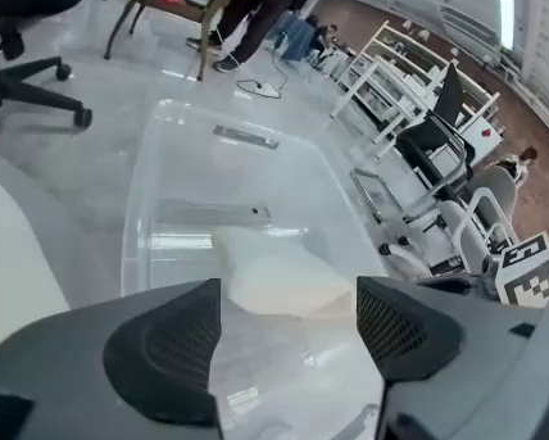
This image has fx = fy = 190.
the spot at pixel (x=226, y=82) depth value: 105cm.
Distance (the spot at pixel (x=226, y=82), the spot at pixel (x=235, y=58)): 29cm.
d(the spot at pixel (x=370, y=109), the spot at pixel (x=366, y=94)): 43cm.
